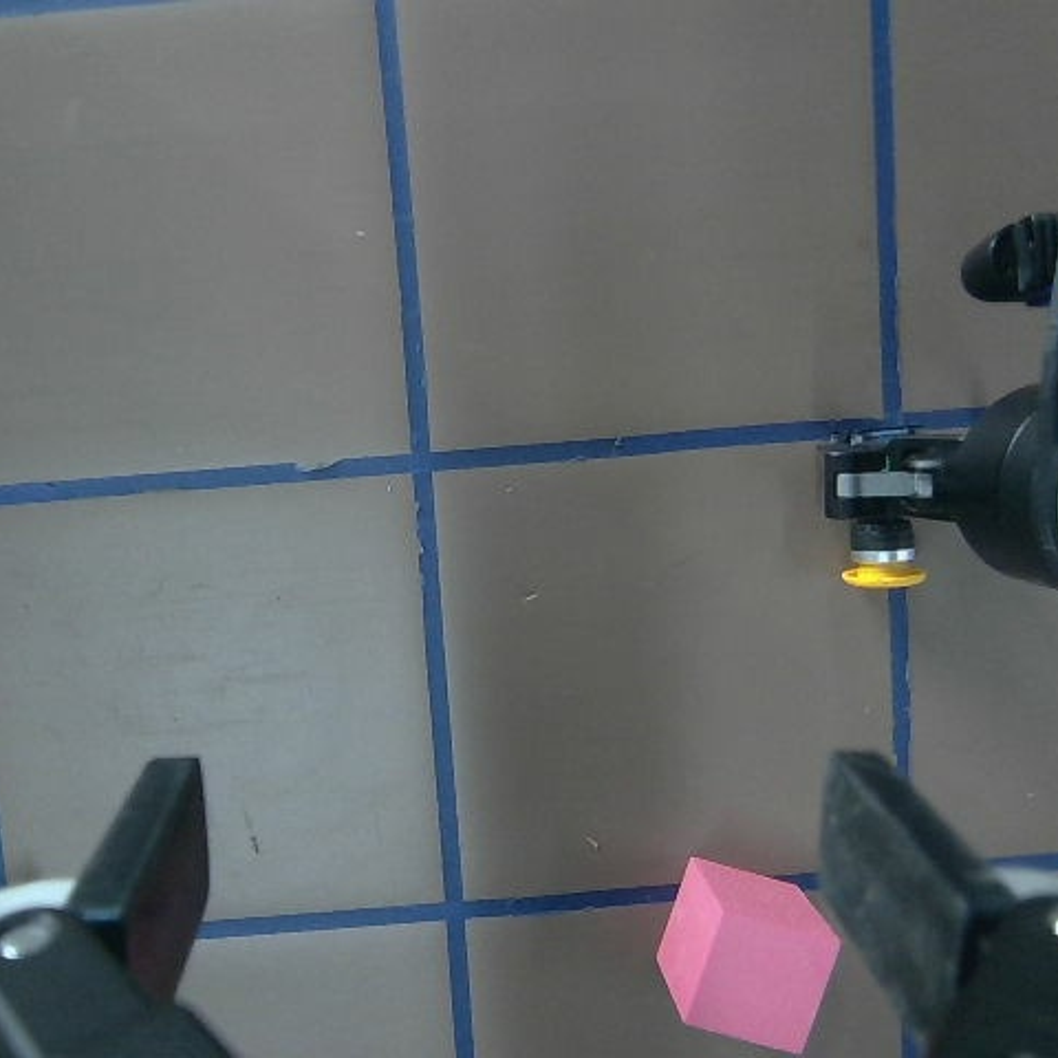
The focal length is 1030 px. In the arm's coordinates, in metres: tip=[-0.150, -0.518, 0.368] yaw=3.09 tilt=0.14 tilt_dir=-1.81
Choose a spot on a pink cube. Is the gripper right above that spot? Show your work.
Pink cube: pixel (746, 953)
Spot straight below the gripper: (461, 549)
Offset right in the image ≈ 0.129 m
Offset up in the image ≈ -0.184 m
Image right, in the arm's axes = (cos(yaw), sin(yaw)) = (cos(3.09), sin(3.09)) = (-0.999, 0.052)
Image up, in the arm's axes = (-sin(yaw), cos(yaw)) = (-0.052, -0.999)
Move = offset right · image right + offset up · image up = 0.129 · (-0.999, 0.052) + (-0.184) · (-0.052, -0.999) = (-0.119, 0.191) m
Goal = tip + move = (-0.150, -0.518) + (-0.119, 0.191) = (-0.269, -0.327) m
Length of the move = √((-0.119)² + 0.191²) = 0.225 m
Lined up (within 0.02 m)? 0.225 ≥ 0.02, so no
